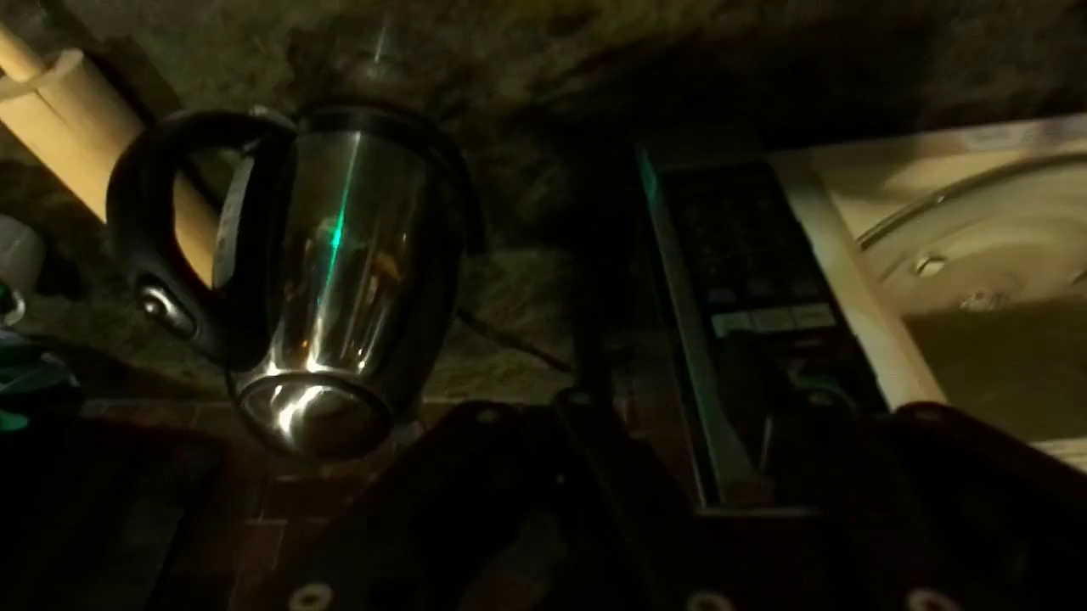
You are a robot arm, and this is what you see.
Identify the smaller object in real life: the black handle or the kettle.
black handle
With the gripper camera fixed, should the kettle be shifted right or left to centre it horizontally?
right
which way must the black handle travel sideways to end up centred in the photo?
right
